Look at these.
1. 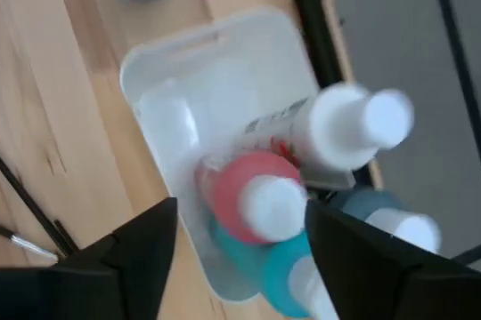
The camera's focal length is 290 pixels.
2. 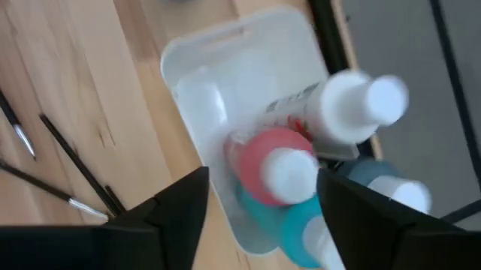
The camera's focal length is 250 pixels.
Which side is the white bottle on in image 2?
right
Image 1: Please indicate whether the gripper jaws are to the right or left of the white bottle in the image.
left
